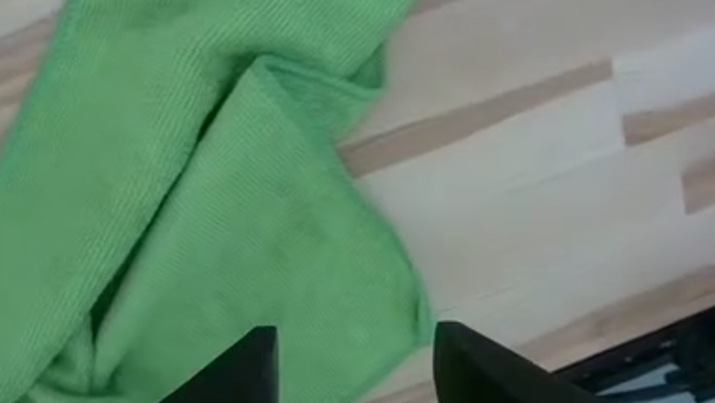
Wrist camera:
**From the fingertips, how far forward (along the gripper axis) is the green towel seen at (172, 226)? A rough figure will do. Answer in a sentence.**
Depth-wise, along the approach, the green towel seen at (172, 226) lies in front of the fingers by 124 millimeters.

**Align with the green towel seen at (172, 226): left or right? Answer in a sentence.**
To reach the green towel seen at (172, 226), the hand has to go left.

